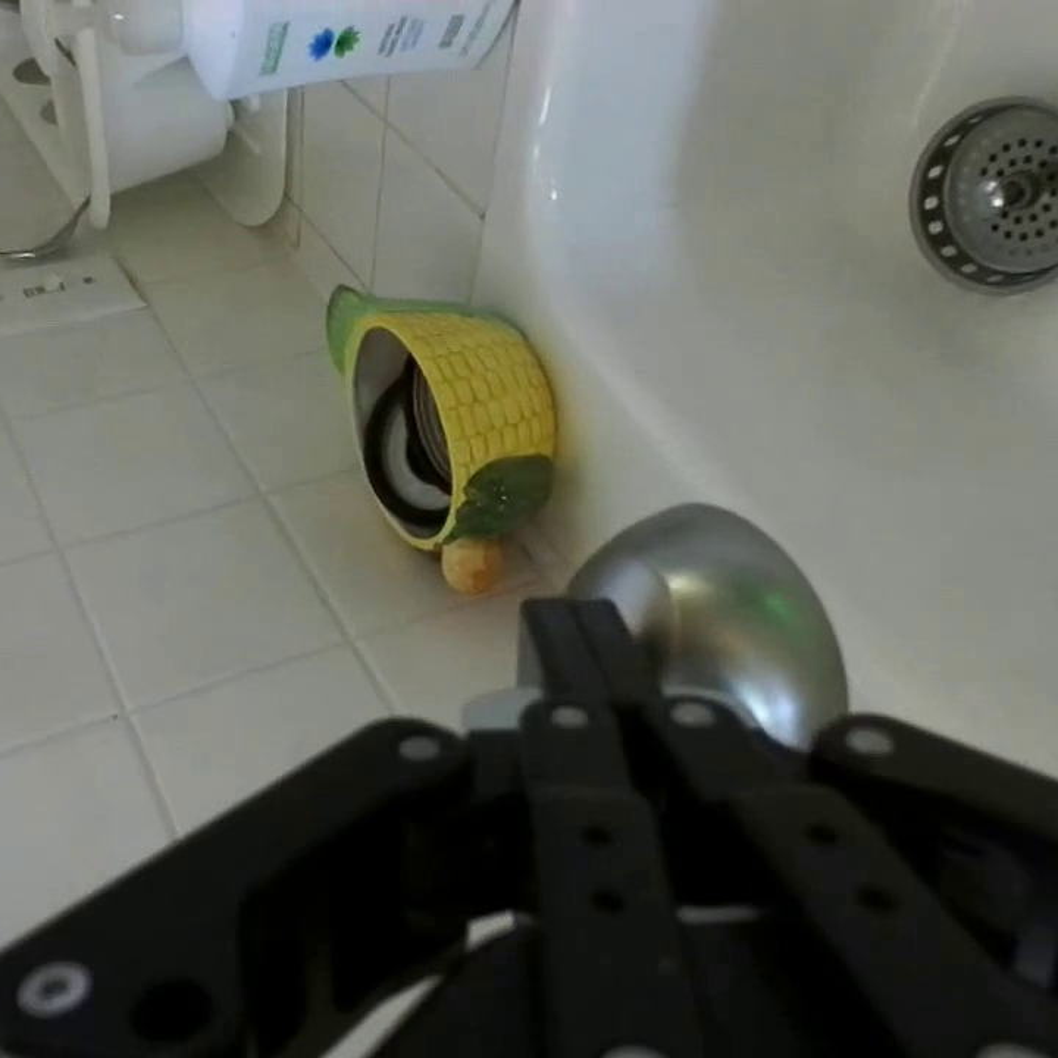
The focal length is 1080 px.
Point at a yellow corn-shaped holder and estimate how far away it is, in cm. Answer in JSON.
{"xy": [438, 365], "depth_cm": 49.3}
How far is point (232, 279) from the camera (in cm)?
73.3
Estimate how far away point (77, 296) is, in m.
0.71
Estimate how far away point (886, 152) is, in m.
0.52
